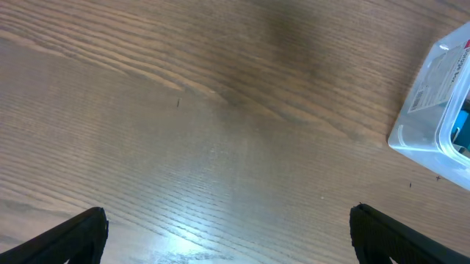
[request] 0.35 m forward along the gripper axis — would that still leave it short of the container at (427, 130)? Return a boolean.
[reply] False
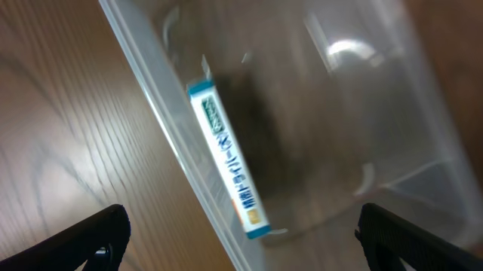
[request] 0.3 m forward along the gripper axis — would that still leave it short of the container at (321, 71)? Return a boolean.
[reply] False
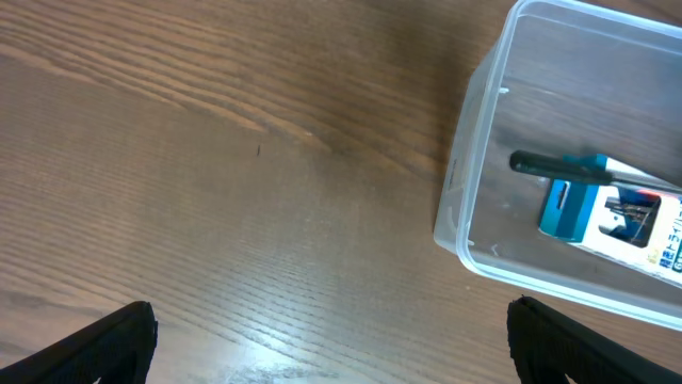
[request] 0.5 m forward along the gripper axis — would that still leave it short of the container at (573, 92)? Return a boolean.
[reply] False
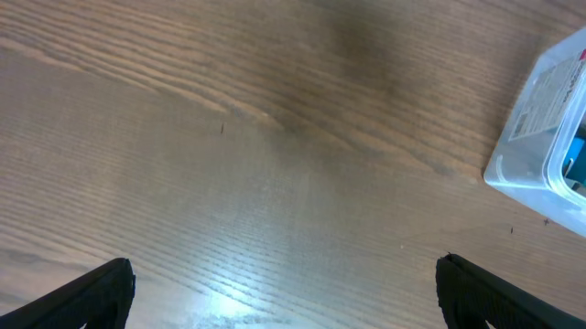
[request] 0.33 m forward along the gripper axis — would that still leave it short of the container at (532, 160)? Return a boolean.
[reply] False
